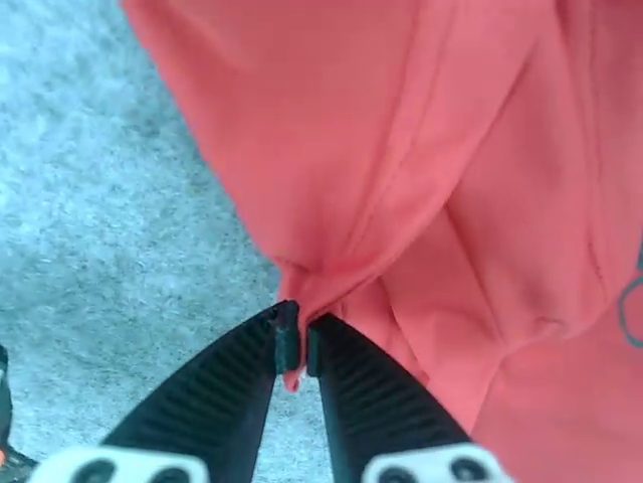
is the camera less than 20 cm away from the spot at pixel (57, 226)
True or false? True
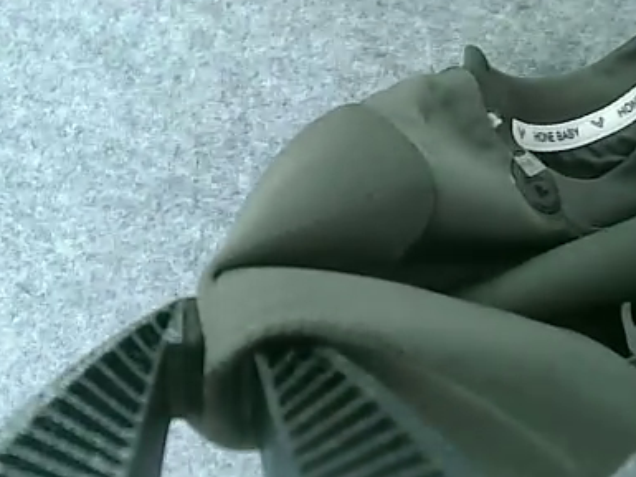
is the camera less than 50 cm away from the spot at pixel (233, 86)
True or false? True
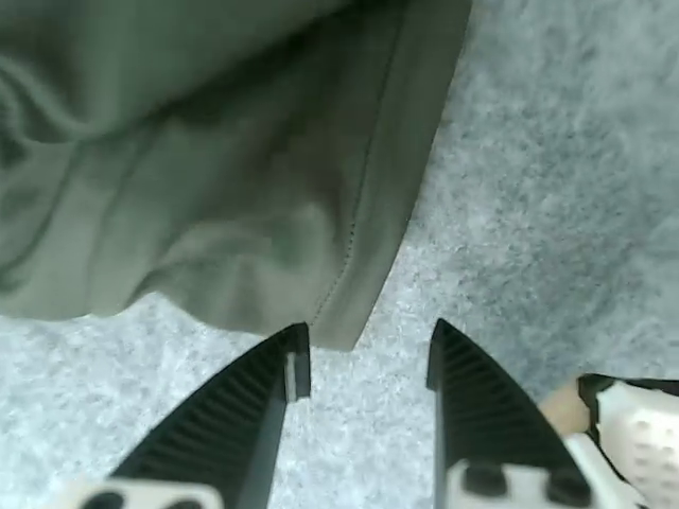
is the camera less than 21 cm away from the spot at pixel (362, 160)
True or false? True
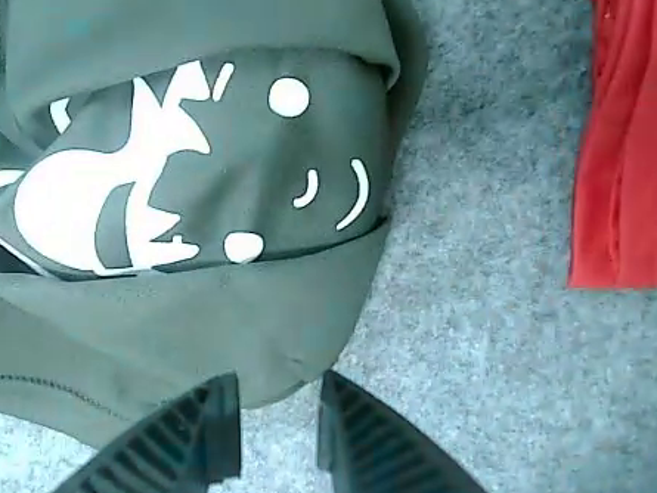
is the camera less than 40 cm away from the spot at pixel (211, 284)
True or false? True
